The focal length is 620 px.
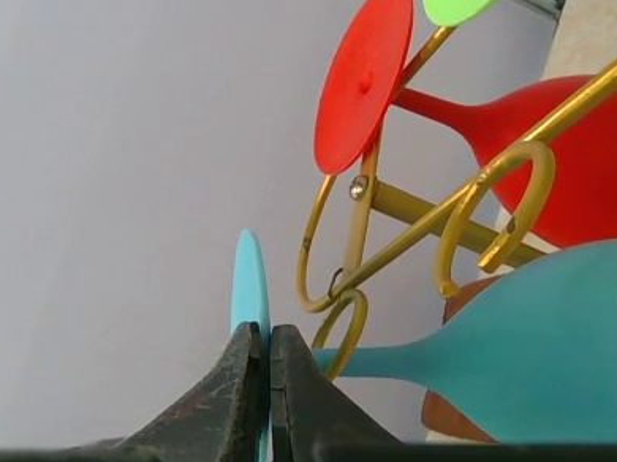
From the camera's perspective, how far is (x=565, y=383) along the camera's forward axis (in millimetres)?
136

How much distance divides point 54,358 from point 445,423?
43.3 centimetres

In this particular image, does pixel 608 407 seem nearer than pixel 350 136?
Yes

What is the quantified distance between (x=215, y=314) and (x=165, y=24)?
0.334m

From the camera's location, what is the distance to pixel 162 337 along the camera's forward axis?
0.693 m

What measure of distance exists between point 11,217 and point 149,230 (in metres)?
0.145

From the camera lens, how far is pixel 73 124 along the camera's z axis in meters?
0.672

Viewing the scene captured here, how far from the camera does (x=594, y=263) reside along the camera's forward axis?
150mm

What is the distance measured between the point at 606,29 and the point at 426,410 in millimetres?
465

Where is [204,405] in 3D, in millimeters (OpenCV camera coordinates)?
(-16, 27, 94)

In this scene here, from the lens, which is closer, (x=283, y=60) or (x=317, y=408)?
(x=317, y=408)

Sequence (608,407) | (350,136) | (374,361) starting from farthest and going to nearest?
(350,136) > (374,361) > (608,407)

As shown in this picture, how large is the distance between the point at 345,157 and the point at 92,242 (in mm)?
508

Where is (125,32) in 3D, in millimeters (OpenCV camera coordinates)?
(-204, -221, 691)

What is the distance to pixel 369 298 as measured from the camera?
755 mm

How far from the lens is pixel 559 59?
2.457 feet

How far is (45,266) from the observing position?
25.92 inches

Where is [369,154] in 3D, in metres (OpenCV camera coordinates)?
(0.021, -0.027, 0.222)

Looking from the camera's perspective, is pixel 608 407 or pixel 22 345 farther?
pixel 22 345

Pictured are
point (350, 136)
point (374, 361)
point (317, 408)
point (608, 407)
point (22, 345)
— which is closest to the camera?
point (317, 408)

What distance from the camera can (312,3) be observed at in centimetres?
75.5

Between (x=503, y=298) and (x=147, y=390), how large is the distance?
0.604m

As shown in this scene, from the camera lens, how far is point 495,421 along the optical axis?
0.143 m
